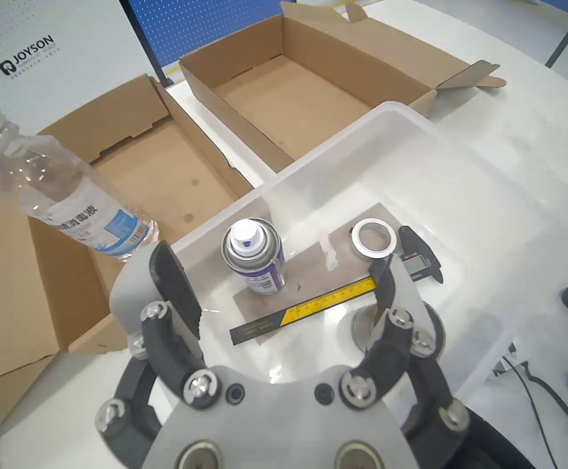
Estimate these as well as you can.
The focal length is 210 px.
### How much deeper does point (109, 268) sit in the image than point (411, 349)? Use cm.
17.8 cm

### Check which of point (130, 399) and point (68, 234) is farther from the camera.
point (68, 234)

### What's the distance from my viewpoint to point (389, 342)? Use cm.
7.6 cm

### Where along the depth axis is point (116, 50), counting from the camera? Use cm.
148.9 cm

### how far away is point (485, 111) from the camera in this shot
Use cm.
32.8 cm

